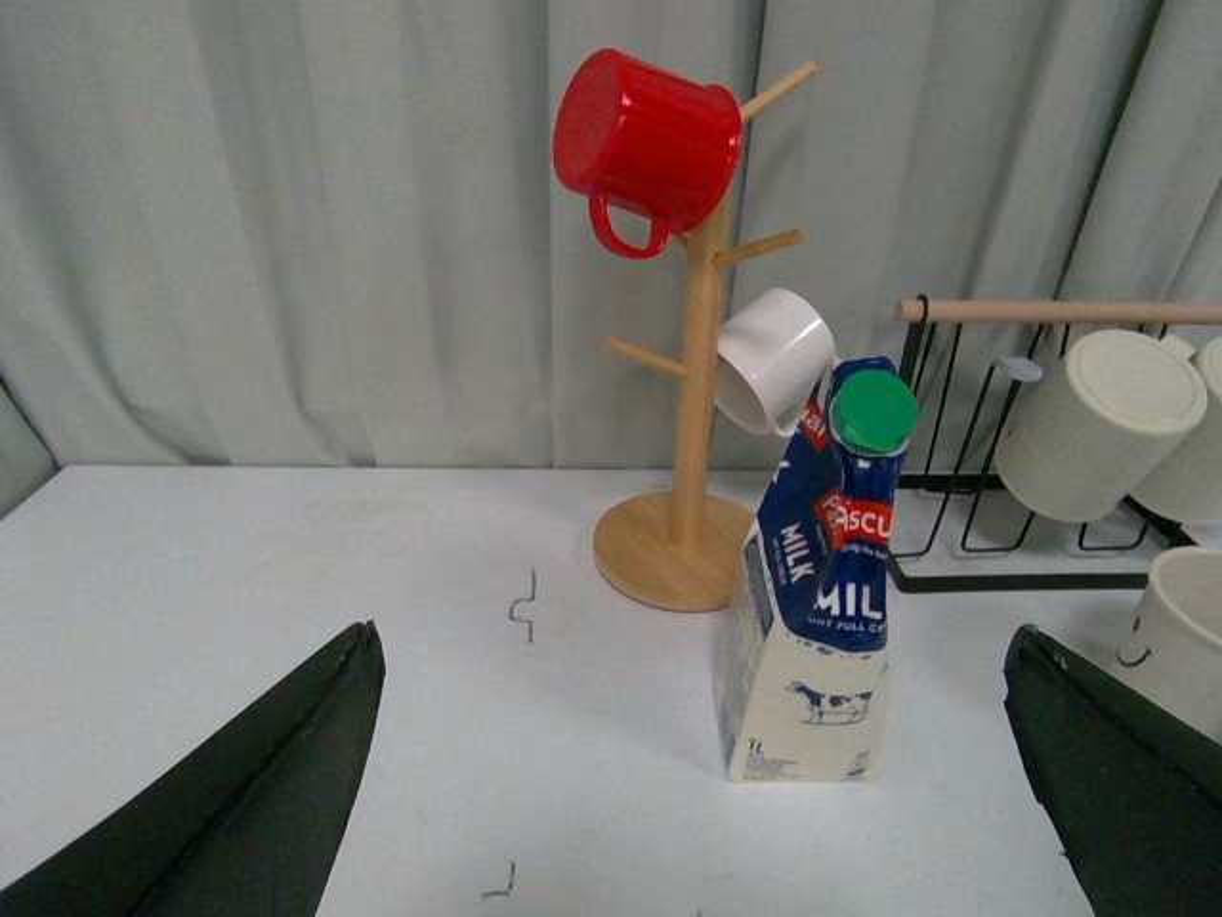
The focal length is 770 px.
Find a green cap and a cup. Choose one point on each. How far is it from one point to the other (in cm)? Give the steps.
Green cap: at (875, 405), depth: about 28.3 cm
Cup: at (778, 344), depth: about 45.9 cm
Gap across the image: about 5.2 cm
Depth gap = 45.9 - 28.3 = 17.6 cm
Straight-line distance = sqrt(gap across the image^2 + depth gap^2) = sqrt(5.2^2 + 17.6^2) = 18.4 cm
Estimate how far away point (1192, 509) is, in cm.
47.6
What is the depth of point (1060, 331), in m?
0.520
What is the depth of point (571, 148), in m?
0.367
